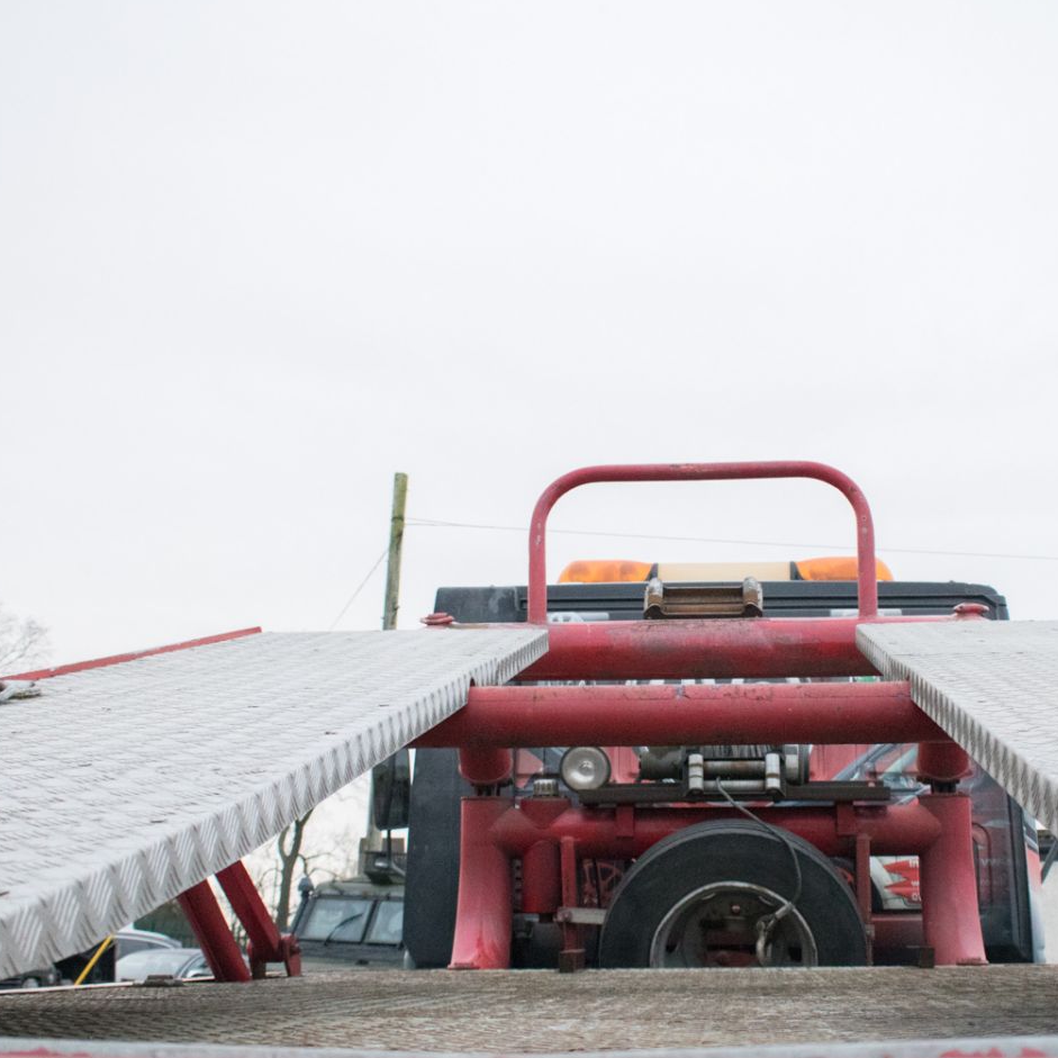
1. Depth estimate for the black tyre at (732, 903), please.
3695 millimeters.
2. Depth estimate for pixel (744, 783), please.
4074 millimeters.
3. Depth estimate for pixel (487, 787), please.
4033 millimeters.
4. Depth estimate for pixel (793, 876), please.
3606 millimeters.
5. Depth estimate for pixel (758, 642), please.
3866 millimeters.
